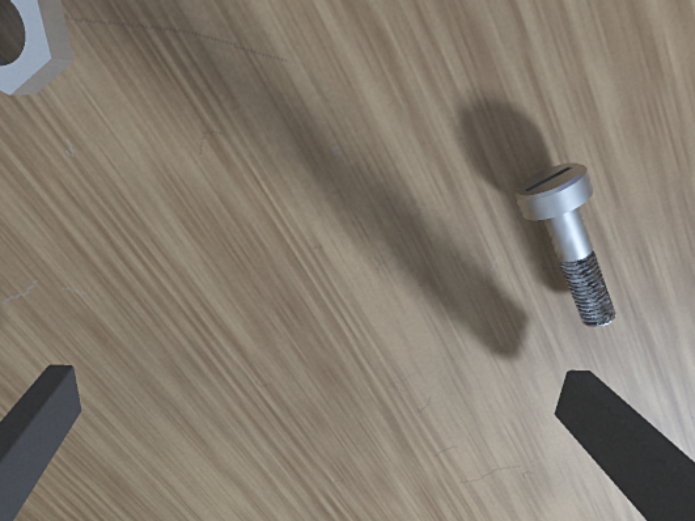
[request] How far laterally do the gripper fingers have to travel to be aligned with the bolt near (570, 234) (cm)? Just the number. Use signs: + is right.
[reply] 4
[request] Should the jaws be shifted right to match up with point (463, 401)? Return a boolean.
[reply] True
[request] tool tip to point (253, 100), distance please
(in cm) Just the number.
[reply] 6
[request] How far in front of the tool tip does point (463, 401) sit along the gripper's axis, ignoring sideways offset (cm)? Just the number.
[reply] 1
